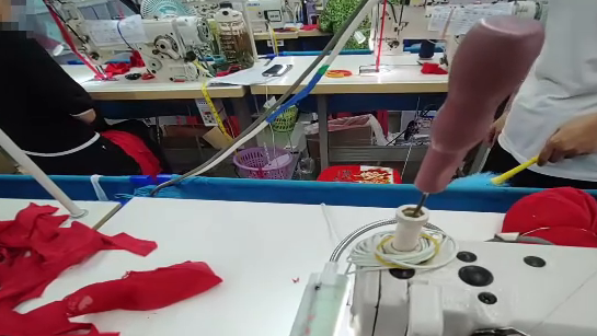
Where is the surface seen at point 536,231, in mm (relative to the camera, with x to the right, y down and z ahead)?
(304, 103, 415)

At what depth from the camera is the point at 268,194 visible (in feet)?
2.349

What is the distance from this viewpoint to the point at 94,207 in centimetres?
66.0

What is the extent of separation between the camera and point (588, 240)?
39.4 cm

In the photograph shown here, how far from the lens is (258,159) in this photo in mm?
1788

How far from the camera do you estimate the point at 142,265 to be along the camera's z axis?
459 mm

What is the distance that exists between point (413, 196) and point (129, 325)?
0.537m

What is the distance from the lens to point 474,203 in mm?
628

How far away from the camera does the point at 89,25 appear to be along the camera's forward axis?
1.431m

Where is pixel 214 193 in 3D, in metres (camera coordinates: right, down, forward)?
(-0.175, 0.072, 0.739)

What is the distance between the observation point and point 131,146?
1470 mm

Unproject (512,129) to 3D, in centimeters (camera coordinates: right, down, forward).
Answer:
(48.1, -10.9, 82.0)

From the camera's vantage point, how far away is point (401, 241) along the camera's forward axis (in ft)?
0.559
